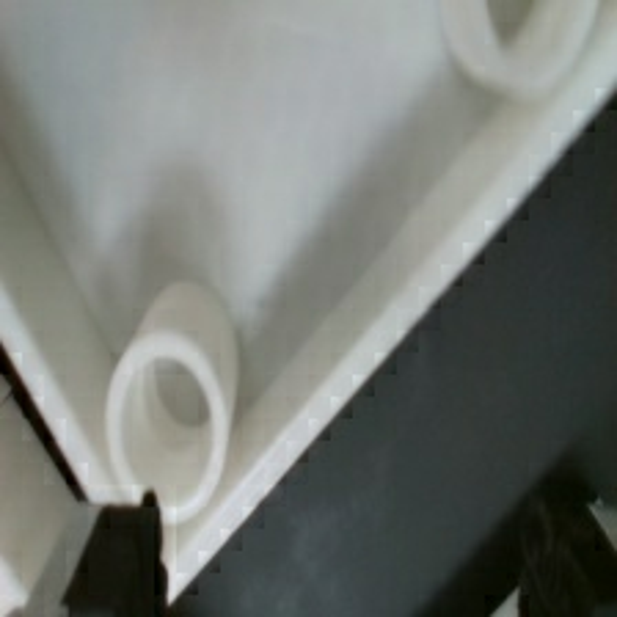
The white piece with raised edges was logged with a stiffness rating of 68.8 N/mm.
> Checking: how far is the round corner socket near (x=172, y=414) from my camera right now? No need to be exact.
154 mm
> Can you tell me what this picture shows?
A blurry close-up of a white, shallow, raised-edge piece with hollow white cylinders at its corners, set against a dark grey surface.
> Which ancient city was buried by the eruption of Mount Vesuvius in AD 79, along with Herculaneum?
Pompeii
> Given the spot at (x=158, y=152) and the spot at (x=588, y=477), return the one closer to the camera.
The spot at (x=158, y=152)
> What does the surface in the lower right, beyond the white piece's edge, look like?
Plain, dark grey
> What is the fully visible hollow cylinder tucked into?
A corner of the white piece
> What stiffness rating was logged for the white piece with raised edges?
68.8 N/mm
